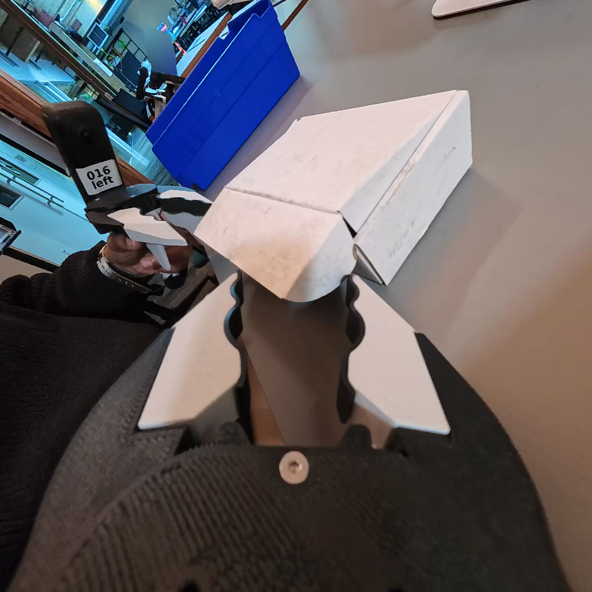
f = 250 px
Tell me the distance from the viewpoint to the point at [547, 433]. A rough figure will do.
Answer:
4 inches
i need the depth for the point at [569, 262]
A rough figure will do.
Answer:
5 inches
Given the point at [407, 355] and the point at [279, 51], return the one closer to the camera.
Answer:
the point at [407, 355]
Which is nearest the camera out of the point at [318, 215] and the point at [310, 429]?
Answer:
the point at [318, 215]
What's the depth of the point at [396, 158] in this frame? A rough figure will do.
Answer:
5 inches
